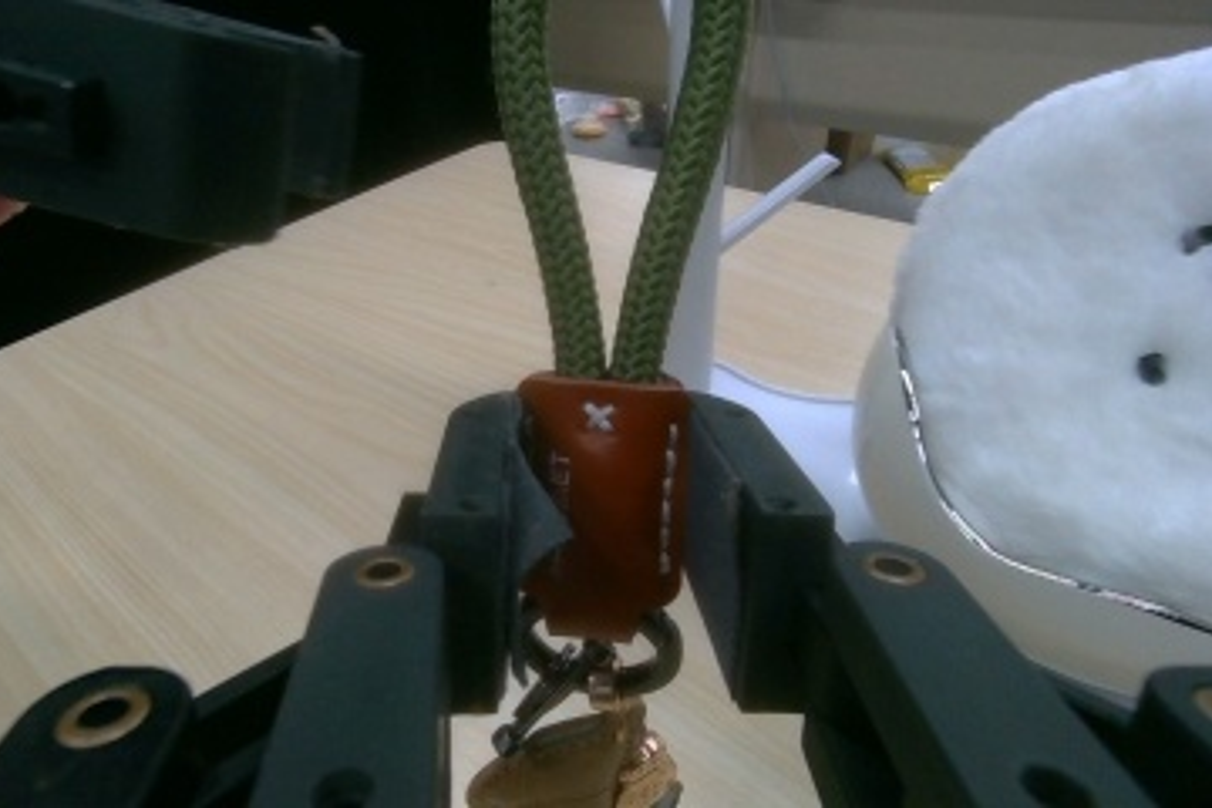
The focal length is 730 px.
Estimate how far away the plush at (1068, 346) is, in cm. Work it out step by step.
Real size ≈ 11.5 cm
Edges: (1068, 89), (1068, 577)
Size in pixels = 577 − 89 = 488 px
Depth = focal length × real size ÷ size in pixels = 730 × 11.5 ÷ 488 = 17.2 cm
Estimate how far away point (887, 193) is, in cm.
204.6
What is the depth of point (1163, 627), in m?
0.148
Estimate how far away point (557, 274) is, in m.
0.084
